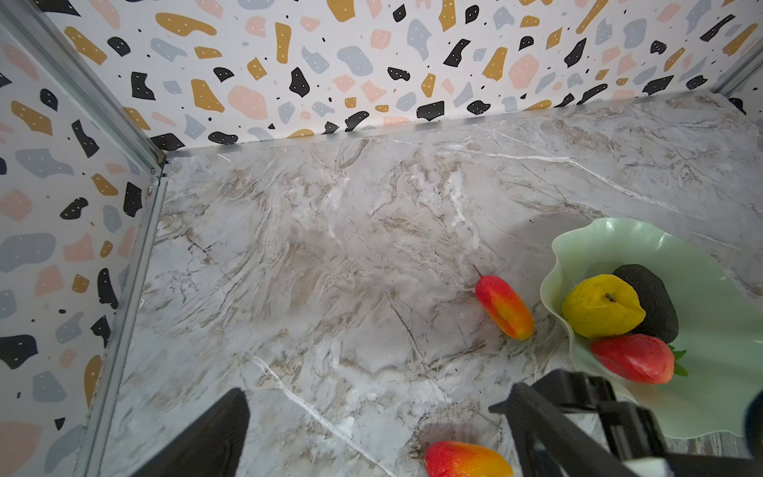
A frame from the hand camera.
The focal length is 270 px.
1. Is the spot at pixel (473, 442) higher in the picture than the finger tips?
No.
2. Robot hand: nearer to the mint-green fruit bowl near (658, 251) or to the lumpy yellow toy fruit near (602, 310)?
The lumpy yellow toy fruit.
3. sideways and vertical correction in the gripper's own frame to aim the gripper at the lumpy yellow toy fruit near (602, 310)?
Right 25.1 cm; down 10.1 cm.
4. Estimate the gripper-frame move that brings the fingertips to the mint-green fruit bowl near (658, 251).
Right 36.8 cm; down 6.9 cm; forward 24.1 cm.
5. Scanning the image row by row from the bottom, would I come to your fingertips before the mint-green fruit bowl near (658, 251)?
Yes.
